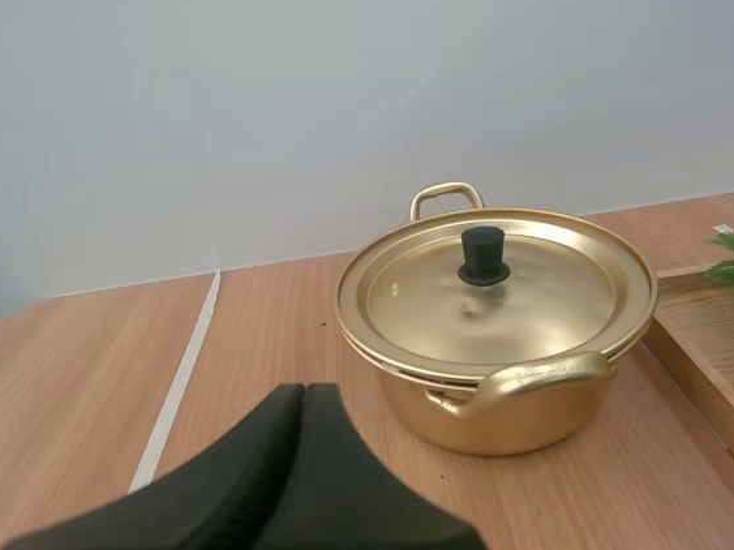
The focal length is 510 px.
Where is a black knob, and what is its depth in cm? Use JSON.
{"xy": [483, 256], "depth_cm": 26.9}
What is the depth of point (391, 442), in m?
0.29
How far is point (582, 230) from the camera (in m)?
0.32
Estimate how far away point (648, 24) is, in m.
0.40
